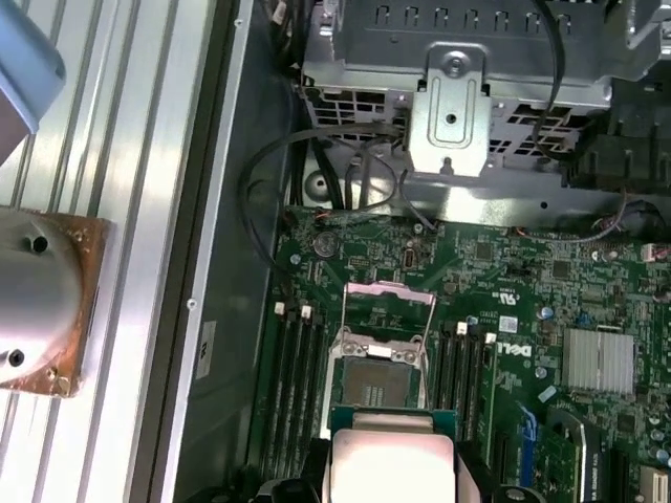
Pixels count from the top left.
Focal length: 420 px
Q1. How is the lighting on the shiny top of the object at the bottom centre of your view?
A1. Very bright, nearly washed out

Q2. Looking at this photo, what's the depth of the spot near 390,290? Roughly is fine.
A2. 11 inches

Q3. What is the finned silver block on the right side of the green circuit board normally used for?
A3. Cooling a chip

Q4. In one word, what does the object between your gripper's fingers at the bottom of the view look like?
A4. Processor

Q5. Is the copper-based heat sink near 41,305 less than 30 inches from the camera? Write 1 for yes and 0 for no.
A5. 1

